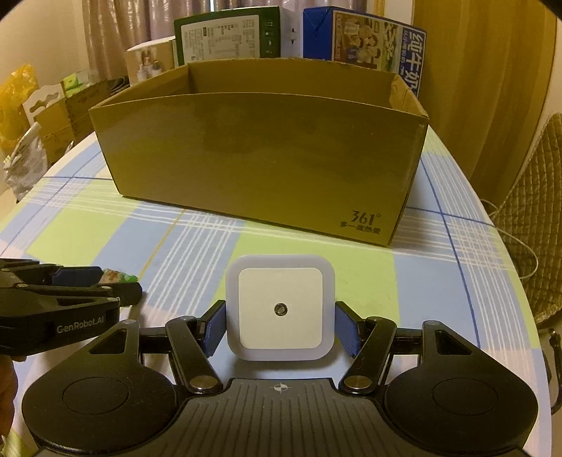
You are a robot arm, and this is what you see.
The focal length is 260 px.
- How far is the square white plug-in night light at (280, 308) to the surface at (128, 236)? Roughly is fine.
- 205 mm
- How far is the surface at (445, 125) to the surface at (99, 137)? Roughly is fine.
- 778 mm
- How far is the surface at (135, 69) to the surface at (479, 149)? Roughly is fine.
- 946 mm
- How far is the surface at (90, 306) to the surface at (207, 366)? Roughly is fine.
- 100 mm
- How far from the camera would you say the surface at (90, 306) is? Roughly is fine.
- 116 mm
- What's the depth to the square white plug-in night light at (280, 308)? Roughly is fine.
- 134 mm
